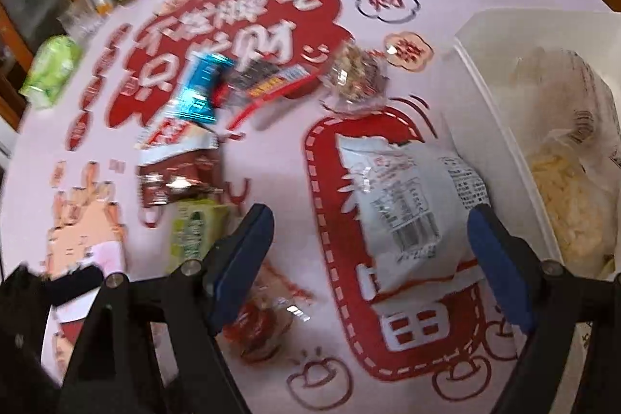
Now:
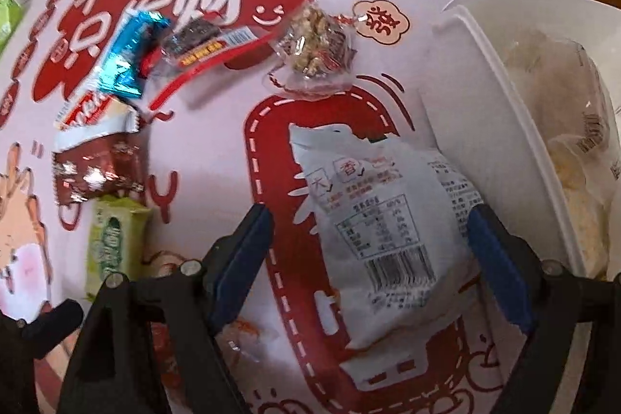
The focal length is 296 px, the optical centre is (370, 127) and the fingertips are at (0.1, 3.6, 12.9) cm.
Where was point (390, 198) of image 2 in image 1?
[408, 181]
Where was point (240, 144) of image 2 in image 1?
[300, 155]
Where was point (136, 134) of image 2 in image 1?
[215, 150]
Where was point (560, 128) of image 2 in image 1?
[558, 124]
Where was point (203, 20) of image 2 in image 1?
[263, 61]
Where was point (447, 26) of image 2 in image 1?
[450, 54]
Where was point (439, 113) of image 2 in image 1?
[453, 123]
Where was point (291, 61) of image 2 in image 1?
[337, 90]
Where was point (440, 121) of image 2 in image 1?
[455, 129]
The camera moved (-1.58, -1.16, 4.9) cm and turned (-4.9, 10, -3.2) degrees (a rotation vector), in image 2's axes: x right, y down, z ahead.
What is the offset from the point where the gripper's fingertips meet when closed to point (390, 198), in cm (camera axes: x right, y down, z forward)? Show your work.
Same point in image 1: (408, 181)
Lens distortion: small
Corrected for the turn = (408, 181) rotated by (4.9, -10, 3.2) degrees = (354, 155)
Parallax in y = 155 − 198 = -43 px
Pixels from centre = 155 − 127 = 28 px
Depth = (focal length × move down − pixels from centre × move ahead) / parallax = (296 × (-1.16) − 28 × 4.9) / (-43) = (-343.36 − 137.2) / (-43) = -480.56 / (-43) = 11.2 cm
Right of the camera = (x − centre x) × depth / focal length = (390 − 370) × 11.2 / 296 = 0.8 cm
Down from the camera = (y − centre y) × depth / focal length = (198 − 127) × 11.2 / 296 = 2.7 cm
Offset = (right, down, depth) − fingertips = (0.8, 2.7, 11.2) − (0.1, 3.6, 12.9) = (0.7, -0.9, -1.7) cm
Between the fingers? maybe
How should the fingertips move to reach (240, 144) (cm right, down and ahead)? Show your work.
Same point in image 1: (300, 155)
Lens distortion: small
Corrected for the turn = (300, 155) rotated by (4.9, -10, 3.2) degrees = (242, 125)
Parallax in y = 125 − 144 = -19 px
Pixels from centre = 125 − 127 = -2 px
Depth = (focal length × move down − pixels from centre × move ahead) / parallax = (296 × (-1.16) − (-2) × 4.9) / (-19) = (-343.36 − (-9.8)) / (-19) = -333.56 / (-19) = 17.6 cm
Right of the camera ≈ -8.2 cm
Down from the camera ≈ 1.1 cm
Offset = (right, down, depth) − fingertips = (-8.2, 1.1, 17.6) − (0.1, 3.6, 12.9) = (-8.3, -2.5, 4.7) cm
Between the fingers? no
